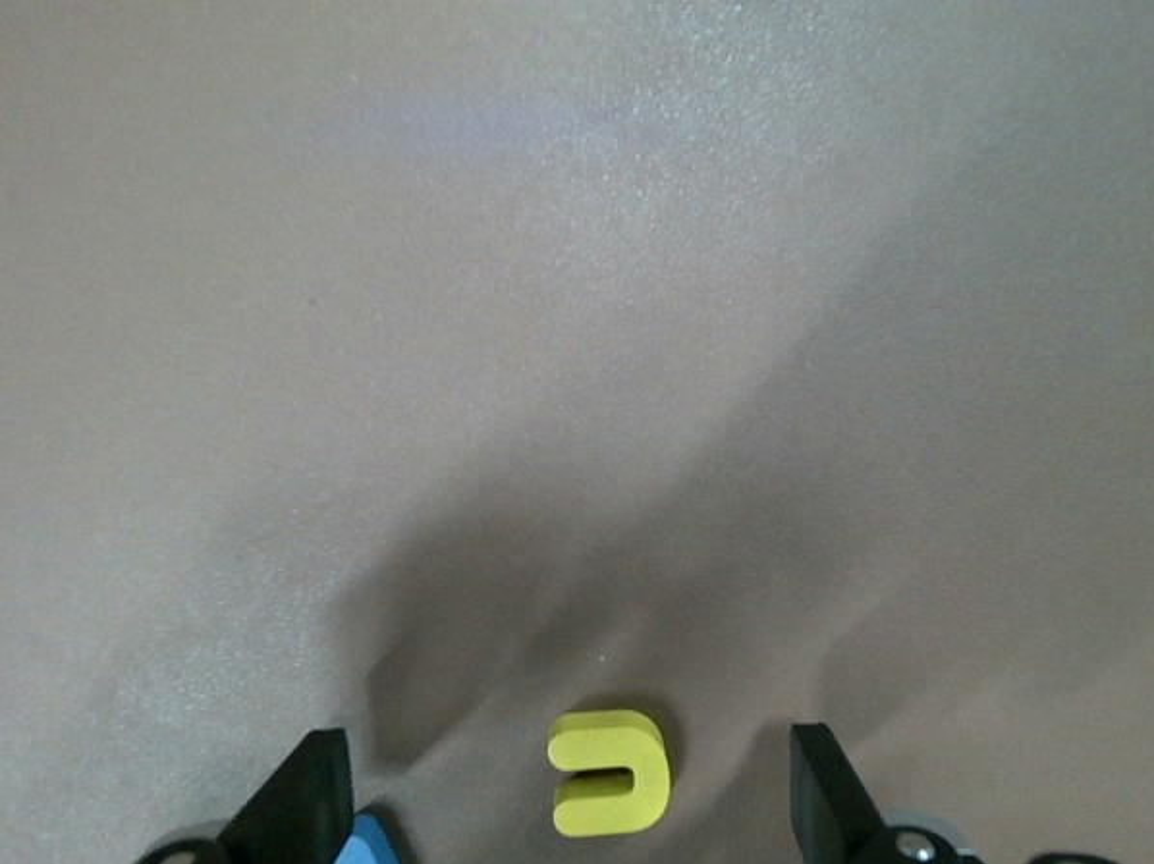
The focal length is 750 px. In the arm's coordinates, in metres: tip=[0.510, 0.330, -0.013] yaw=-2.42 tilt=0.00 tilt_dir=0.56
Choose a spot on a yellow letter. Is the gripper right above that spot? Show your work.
Yellow letter: at (612, 770)
Spot straight below the gripper: (572, 737)
Gap right in the image ~ 0.009 m
Gap up in the image ~ -0.004 m
Image right, in the arm's axes = (cos(yaw), sin(yaw)) = (cos(-2.42), sin(-2.42)) = (-0.751, -0.661)
Image up, in the arm's axes = (-sin(yaw), cos(yaw)) = (0.661, -0.751)
Move = gap right * image right + gap up * image up = 0.009 * (-0.751, -0.661) + (-0.004) * (0.661, -0.751) = (-0.009, -0.003) m
Goal = tip + move = (0.510, 0.330) + (-0.009, -0.003) = (0.501, 0.327) m
Length of the move = sqrt((-0.009)**2 + (-0.003)**2) = 0.009 m
Lined up (within 0.02 m)? 0.009 < 0.02, so yes
